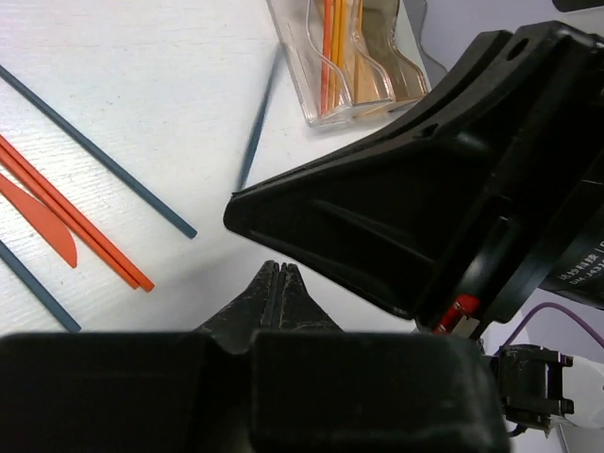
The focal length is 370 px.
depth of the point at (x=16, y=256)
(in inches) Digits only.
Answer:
8.8
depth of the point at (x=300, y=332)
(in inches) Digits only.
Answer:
1.4
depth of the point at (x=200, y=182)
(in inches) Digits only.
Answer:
12.2
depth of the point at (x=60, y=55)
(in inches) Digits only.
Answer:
10.0
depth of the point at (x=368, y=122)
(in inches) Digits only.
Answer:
18.9
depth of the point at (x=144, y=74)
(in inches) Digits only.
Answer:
11.5
